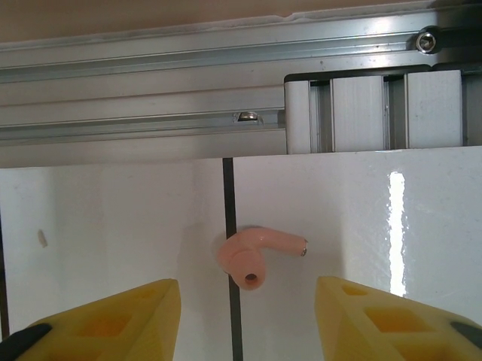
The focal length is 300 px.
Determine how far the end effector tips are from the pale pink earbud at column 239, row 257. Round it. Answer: Roughly 0.01 m.
